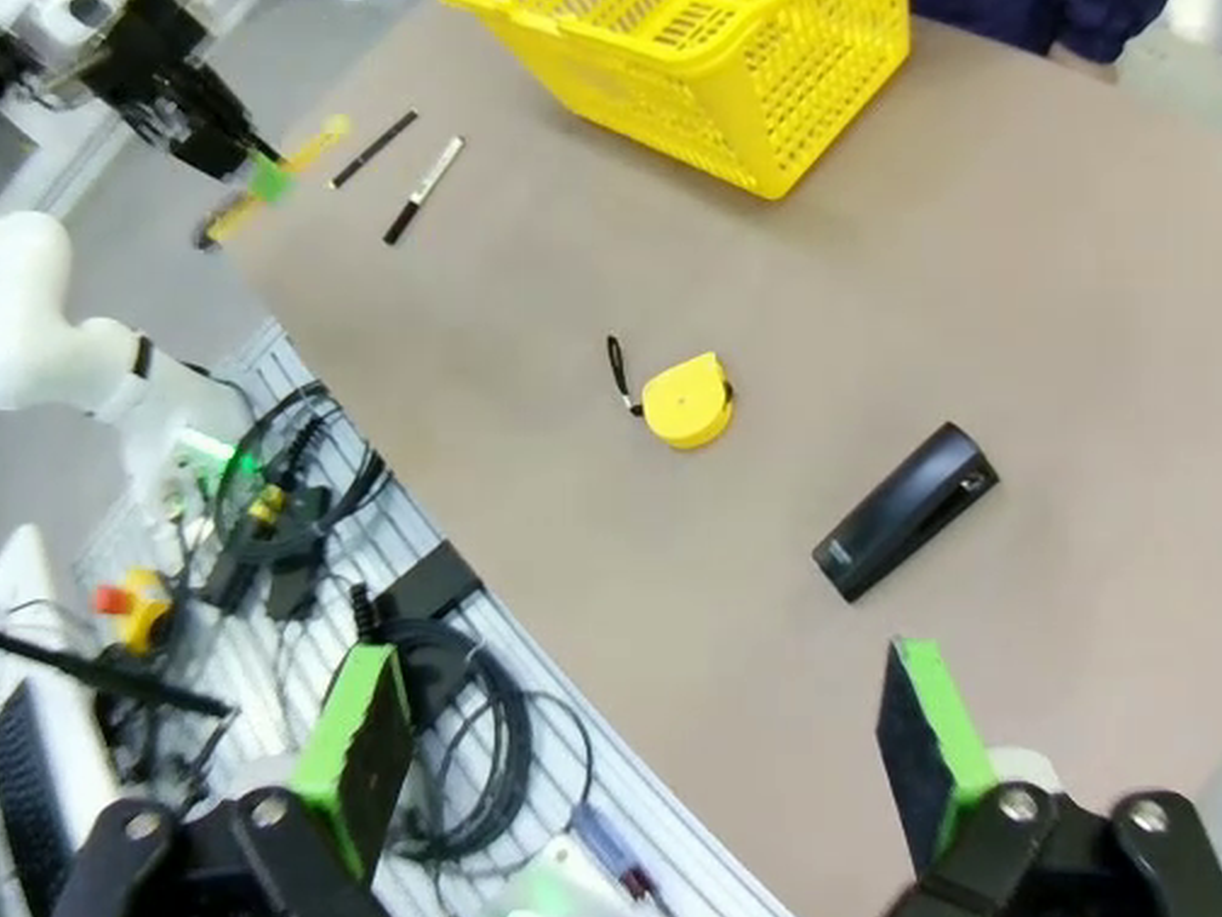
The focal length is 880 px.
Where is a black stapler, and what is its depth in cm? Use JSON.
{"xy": [946, 474], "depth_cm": 46.5}
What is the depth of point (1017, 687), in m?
0.437
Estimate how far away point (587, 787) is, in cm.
66.0
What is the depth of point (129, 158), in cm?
357.2
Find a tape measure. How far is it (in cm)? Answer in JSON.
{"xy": [687, 403], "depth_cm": 59.3}
